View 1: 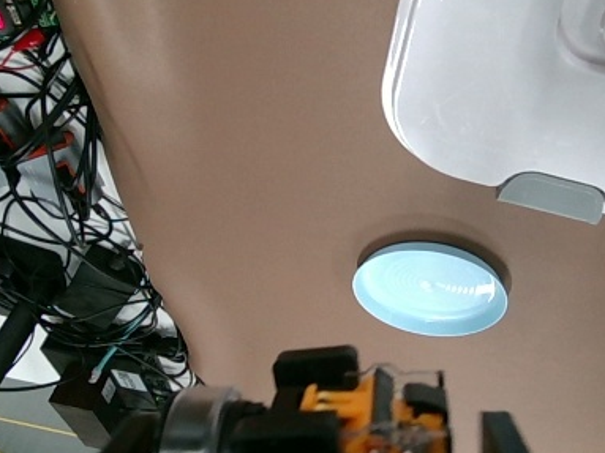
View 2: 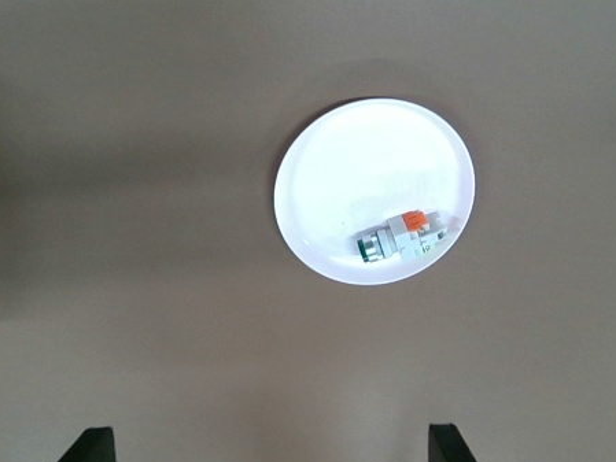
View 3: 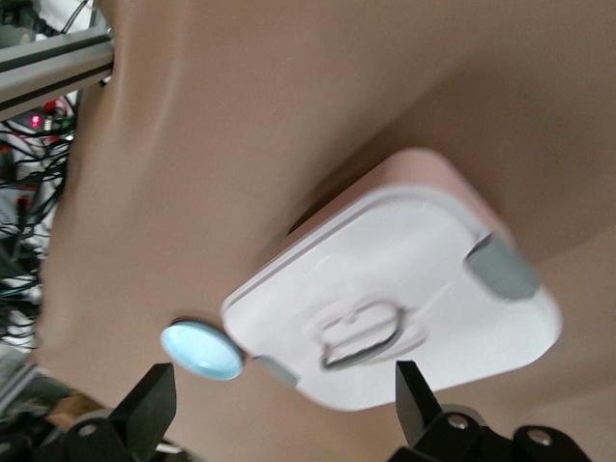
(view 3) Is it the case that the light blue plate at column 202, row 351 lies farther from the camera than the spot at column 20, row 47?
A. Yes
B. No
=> A
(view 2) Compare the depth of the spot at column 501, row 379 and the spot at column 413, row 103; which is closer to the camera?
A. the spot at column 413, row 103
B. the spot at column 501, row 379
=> A
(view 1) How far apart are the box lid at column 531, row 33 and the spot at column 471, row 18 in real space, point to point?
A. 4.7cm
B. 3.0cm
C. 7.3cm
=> B
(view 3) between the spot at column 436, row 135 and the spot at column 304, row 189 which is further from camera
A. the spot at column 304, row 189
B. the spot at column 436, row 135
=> A
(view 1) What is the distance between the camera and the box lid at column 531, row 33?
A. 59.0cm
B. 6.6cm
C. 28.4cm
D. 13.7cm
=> C
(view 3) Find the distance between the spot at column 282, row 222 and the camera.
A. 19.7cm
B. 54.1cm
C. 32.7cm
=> B
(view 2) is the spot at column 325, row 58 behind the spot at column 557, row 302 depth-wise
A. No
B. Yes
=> A
